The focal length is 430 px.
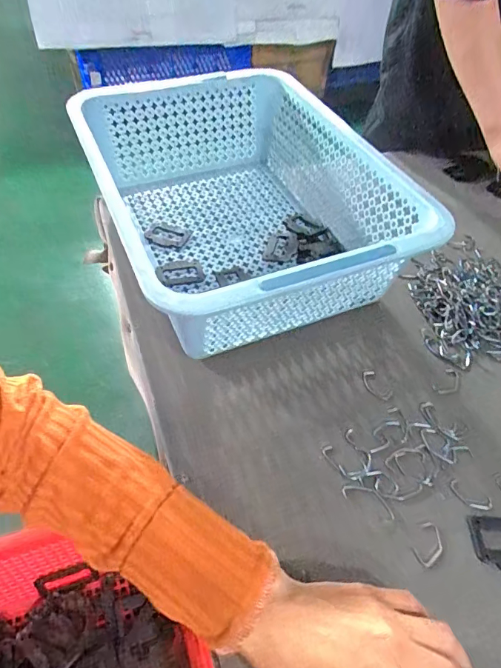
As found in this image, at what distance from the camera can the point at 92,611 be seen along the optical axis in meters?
0.386

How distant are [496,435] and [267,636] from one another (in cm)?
27.7

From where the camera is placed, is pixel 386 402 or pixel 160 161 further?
pixel 160 161

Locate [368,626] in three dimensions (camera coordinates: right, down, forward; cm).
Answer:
(6.8, 16.8, 24.8)

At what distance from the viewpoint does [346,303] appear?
46.5 cm

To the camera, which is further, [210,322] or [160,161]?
[160,161]

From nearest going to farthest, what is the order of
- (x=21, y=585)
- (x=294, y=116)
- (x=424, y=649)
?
(x=424, y=649) < (x=21, y=585) < (x=294, y=116)

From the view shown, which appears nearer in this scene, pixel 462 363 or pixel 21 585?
pixel 21 585

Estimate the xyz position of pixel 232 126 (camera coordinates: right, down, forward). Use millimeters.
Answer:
(-28, -317, 659)

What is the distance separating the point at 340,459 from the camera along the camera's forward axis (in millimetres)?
374

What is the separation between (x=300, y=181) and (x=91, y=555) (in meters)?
0.535

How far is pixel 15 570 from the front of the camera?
35.9 centimetres

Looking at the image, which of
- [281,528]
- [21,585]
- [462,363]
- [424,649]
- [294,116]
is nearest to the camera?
[424,649]

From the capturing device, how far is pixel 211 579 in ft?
0.829

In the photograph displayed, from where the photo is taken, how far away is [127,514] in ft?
0.866

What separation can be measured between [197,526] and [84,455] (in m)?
0.085

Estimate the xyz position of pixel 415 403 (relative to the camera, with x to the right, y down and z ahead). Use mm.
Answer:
(159, 67, 420)

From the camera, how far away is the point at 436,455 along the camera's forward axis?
38.4 cm

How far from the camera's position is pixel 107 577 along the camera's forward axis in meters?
0.410

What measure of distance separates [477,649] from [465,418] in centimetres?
18.5

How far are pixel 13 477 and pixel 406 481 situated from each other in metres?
0.299

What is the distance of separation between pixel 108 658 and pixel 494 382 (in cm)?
44.0

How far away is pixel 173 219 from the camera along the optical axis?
22.63 inches
